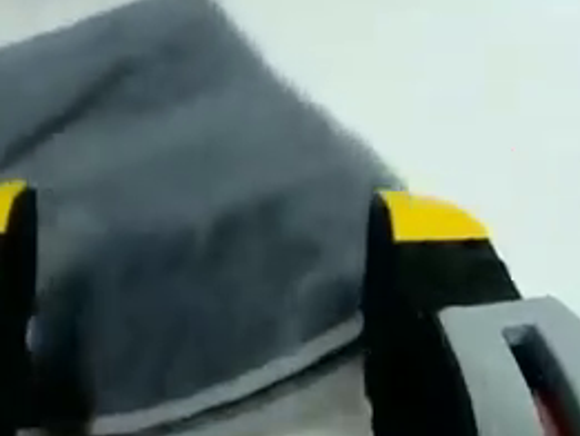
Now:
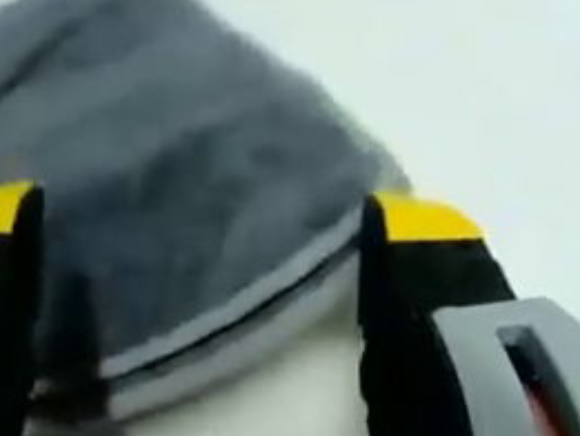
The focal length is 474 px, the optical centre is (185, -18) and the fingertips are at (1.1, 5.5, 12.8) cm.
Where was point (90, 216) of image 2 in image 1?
[150, 267]
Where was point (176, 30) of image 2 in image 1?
[236, 78]
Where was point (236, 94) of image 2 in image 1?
[299, 156]
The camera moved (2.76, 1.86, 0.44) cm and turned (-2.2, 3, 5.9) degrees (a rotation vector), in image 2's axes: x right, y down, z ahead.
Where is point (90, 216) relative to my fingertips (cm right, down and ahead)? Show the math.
Match in image 1: (150, 267)
Lens distortion: too large to triangulate
Depth ≈ 16.7 cm
Right of the camera ≈ -3.7 cm
Down from the camera ≈ 9.2 cm
Offset = (right, down, depth) - fingertips = (-3.7, 9.2, 16.7) - (1.1, 5.5, 12.8) = (-4.8, 3.7, 3.9) cm
Would closing now pinch that exact spot? no
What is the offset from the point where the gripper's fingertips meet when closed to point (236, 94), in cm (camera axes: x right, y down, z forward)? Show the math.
Match in image 1: (299, 156)
Lens distortion: too large to triangulate
Depth ≈ 21.1 cm
Right of the camera ≈ 2.4 cm
Down from the camera ≈ 5.1 cm
Offset = (right, down, depth) - fingertips = (2.4, 5.1, 21.1) - (1.1, 5.5, 12.8) = (1.3, -0.4, 8.3) cm
Would closing now pinch that exact spot? no
